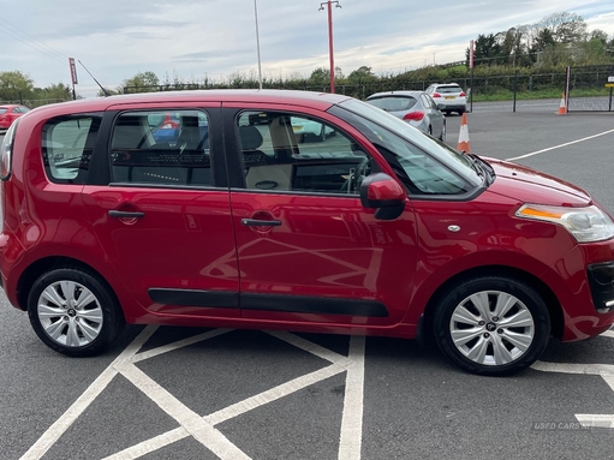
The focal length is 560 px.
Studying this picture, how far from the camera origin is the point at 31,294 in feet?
12.6

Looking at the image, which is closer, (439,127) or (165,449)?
(165,449)

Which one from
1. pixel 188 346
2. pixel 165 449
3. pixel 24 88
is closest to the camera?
pixel 165 449

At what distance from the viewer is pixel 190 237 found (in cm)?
352

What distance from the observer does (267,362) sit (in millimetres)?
3733

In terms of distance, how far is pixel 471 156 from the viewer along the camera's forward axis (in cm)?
434

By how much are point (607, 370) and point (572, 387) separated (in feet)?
1.11

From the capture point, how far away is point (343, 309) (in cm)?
346

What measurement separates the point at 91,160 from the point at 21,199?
569mm

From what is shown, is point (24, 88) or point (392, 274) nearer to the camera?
point (392, 274)

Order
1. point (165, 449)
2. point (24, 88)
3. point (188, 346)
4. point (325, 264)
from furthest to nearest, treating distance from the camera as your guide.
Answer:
point (24, 88), point (188, 346), point (325, 264), point (165, 449)

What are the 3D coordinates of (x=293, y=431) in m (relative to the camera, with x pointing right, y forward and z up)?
(-0.07, 2.96, -1.05)

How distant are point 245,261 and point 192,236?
1.19 feet

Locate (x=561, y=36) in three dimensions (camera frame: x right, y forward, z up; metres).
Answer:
(26.16, 56.94, 19.86)

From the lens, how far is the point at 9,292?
395 cm

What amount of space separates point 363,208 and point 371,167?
0.87 feet

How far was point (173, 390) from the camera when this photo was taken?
136 inches

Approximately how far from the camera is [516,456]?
2.68m

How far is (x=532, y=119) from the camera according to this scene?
2097 centimetres

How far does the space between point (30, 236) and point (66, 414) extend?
48.3 inches

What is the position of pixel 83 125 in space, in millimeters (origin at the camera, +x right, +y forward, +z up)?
(-1455, 3702, 682)

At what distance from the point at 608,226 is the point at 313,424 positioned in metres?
2.08

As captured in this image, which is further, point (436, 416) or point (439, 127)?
point (439, 127)
